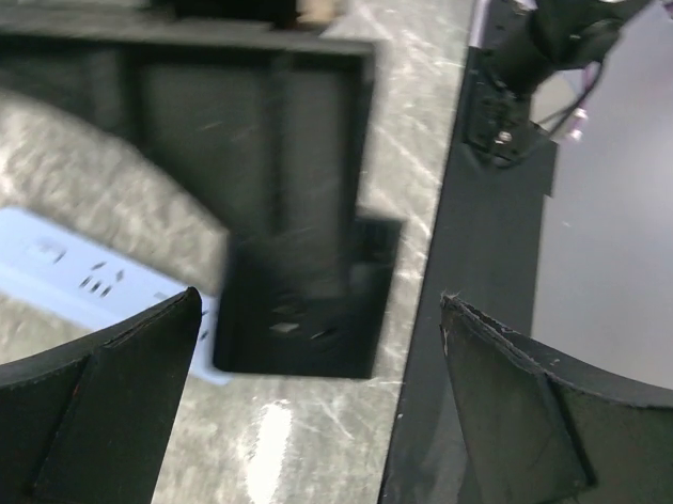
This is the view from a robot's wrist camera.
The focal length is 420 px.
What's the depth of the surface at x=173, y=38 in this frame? 85 millimeters
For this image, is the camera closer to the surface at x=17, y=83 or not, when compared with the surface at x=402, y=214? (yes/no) yes
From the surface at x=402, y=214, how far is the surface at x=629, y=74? 396 millimeters
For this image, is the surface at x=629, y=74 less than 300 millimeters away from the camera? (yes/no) no
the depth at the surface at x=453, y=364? 133 millimeters
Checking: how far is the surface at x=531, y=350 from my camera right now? 93 millimeters
